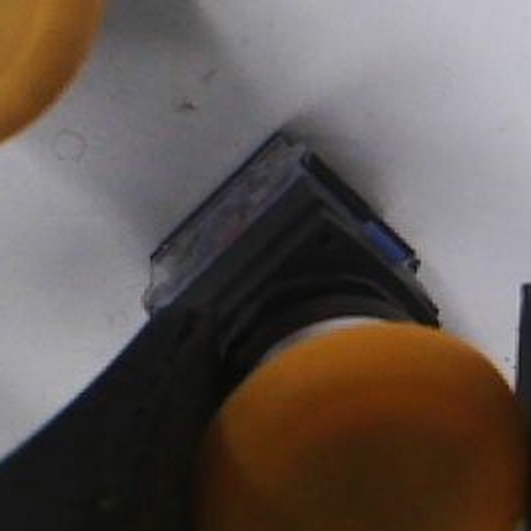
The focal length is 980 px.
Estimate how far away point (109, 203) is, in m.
0.170
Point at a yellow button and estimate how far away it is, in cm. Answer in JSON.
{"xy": [365, 461], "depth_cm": 10.5}
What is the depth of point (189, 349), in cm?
10.9
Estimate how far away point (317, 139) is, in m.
0.175
